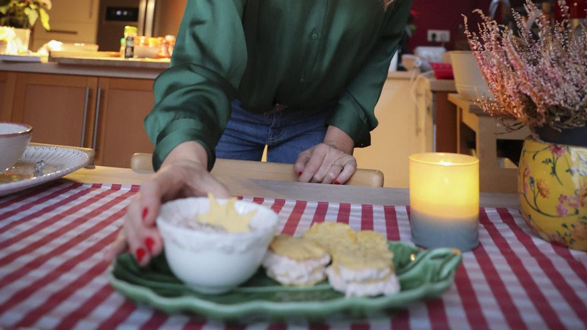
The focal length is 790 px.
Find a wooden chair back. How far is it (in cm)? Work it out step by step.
Location: (261, 171)
Edges: (131, 161), (383, 179)
Apparent span = √((383 − 131)² + (179 − 161)²) = 253 px
Actual span ≈ 43.0 cm
Depth = focal length × actual span / apparent span = 790 × 43.0 / 253 = 134.3 cm
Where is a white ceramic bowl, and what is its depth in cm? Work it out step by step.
Location: (213, 247)
Edges: (163, 241), (266, 249)
Apparent span = √((266 − 163)² + (249 − 241)²) = 103 px
Actual span ≈ 9.3 cm
Depth = focal length × actual span / apparent span = 790 × 9.3 / 103 = 71.3 cm
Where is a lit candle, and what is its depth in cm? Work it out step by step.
Location: (444, 200)
Edges: (440, 153), (448, 247)
Apparent span = √((448 − 440)² + (247 − 153)²) = 94 px
Actual span ≈ 10.9 cm
Depth = focal length × actual span / apparent span = 790 × 10.9 / 94 = 91.6 cm
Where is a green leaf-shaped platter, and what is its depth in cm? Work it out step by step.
Location: (285, 298)
Edges: (115, 287), (451, 282)
Apparent span = √((451 − 115)² + (287 − 282)²) = 336 px
Actual span ≈ 31.1 cm
Depth = focal length × actual span / apparent span = 790 × 31.1 / 336 = 73.1 cm
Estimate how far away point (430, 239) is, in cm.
92.2
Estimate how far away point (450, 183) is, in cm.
90.9
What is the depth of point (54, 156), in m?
1.237
